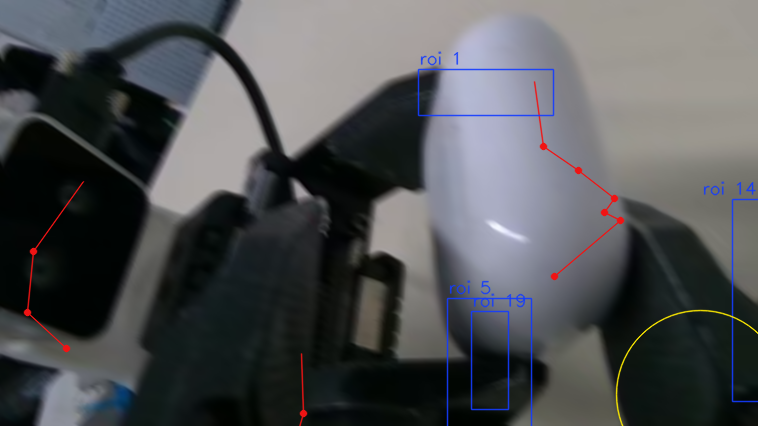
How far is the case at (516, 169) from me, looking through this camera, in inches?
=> 3.0
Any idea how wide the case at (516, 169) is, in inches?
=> 1.0
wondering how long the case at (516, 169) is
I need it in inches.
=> 1.9
